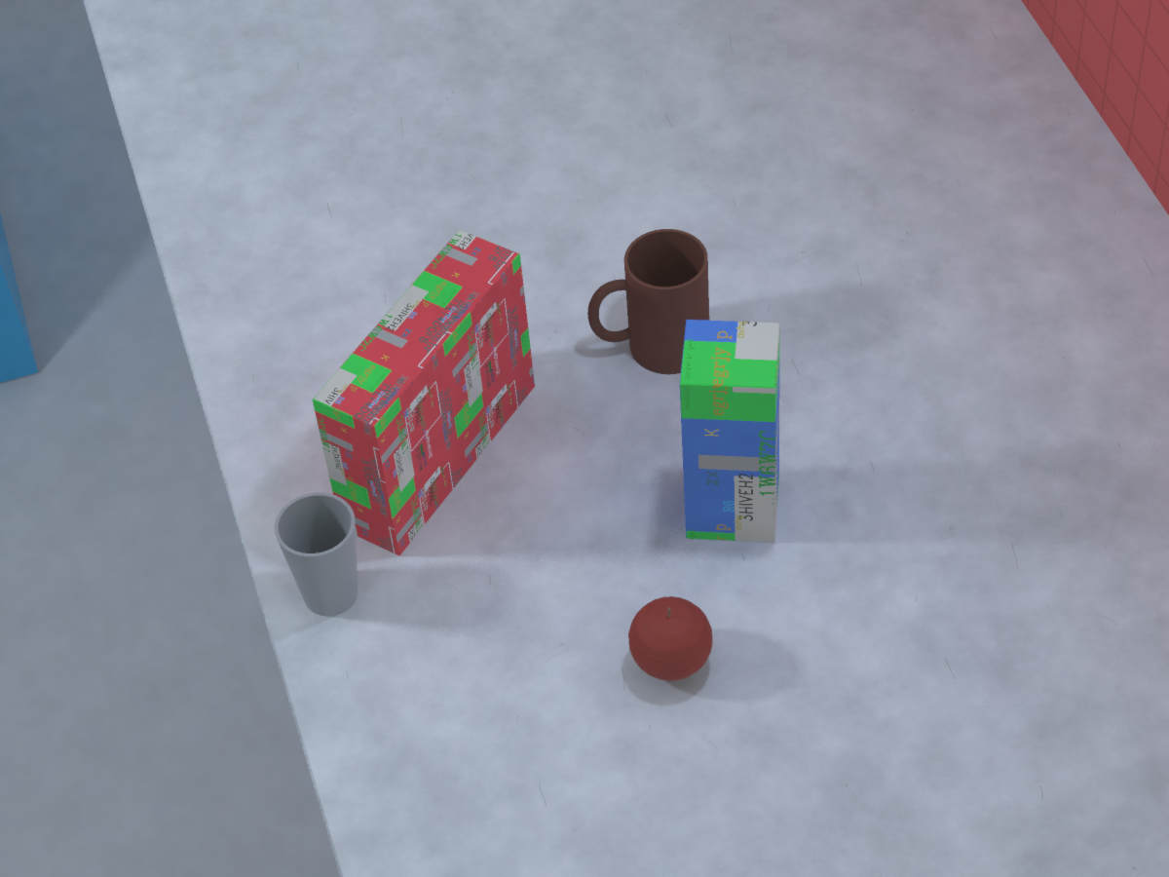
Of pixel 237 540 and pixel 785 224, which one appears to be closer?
pixel 785 224

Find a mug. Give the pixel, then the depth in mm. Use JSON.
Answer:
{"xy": [659, 297], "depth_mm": 2108}

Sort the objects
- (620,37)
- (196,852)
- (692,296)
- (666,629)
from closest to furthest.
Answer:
1. (666,629)
2. (692,296)
3. (620,37)
4. (196,852)

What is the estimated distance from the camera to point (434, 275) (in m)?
2.041

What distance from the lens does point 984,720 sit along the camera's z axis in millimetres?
1933

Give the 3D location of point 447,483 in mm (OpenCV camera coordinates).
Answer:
(-118, 39, 2099)

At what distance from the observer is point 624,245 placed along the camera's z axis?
7.513 ft

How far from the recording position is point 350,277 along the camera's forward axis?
2.284 m

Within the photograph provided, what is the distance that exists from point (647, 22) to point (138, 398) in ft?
3.371

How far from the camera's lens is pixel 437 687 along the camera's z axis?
1.983 metres

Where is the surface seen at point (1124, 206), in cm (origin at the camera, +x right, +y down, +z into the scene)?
(50.6, -21.8, 228.5)

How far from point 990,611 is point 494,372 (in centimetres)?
46.6

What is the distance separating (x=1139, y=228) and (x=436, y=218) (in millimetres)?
659

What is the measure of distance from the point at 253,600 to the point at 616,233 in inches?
35.07

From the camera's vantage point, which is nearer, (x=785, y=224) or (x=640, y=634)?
(x=640, y=634)

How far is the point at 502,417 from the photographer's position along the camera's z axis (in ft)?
7.042

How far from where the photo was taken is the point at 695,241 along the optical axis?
7.005ft

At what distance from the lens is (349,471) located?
2013mm
